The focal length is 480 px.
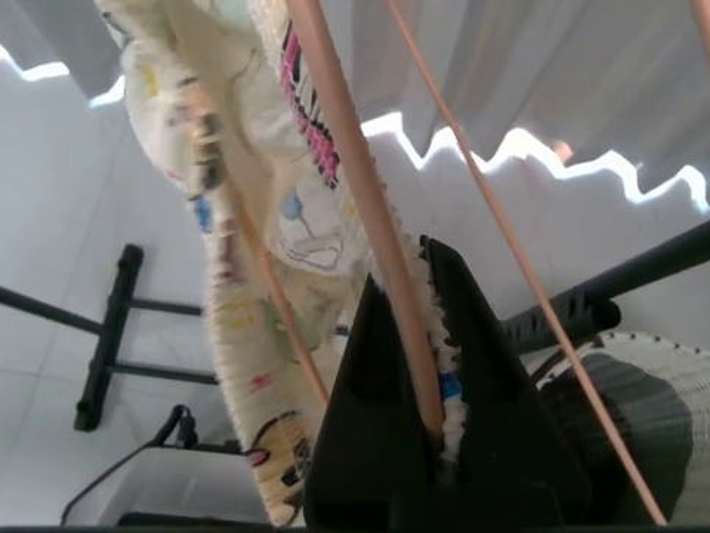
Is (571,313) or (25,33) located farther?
(25,33)

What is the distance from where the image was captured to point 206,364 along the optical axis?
42.44 inches

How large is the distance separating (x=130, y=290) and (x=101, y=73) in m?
0.54

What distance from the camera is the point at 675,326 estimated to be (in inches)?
45.68

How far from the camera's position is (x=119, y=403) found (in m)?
1.05

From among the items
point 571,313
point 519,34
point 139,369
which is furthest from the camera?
point 139,369

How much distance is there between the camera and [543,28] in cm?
88.3

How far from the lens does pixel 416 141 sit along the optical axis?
1213 millimetres

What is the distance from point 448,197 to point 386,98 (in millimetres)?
286

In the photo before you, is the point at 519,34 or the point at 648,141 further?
the point at 648,141

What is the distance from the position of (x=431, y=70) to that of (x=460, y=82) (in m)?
0.07

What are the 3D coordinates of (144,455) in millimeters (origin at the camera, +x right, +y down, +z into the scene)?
(-336, 301, 777)

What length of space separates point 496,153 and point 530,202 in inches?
6.05

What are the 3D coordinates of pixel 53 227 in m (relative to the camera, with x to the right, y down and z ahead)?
(-0.700, -0.092, 1.140)

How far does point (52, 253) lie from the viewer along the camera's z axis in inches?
44.30

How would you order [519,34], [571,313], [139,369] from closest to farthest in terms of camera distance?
[571,313]
[519,34]
[139,369]

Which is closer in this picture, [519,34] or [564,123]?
[519,34]

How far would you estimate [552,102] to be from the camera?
1.08 meters

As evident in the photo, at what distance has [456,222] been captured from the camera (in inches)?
47.05

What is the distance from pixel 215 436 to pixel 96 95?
0.88 meters

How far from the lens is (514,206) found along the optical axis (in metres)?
1.21

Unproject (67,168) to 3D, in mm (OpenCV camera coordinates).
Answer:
(-691, -237, 1177)

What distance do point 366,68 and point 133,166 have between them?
609 mm
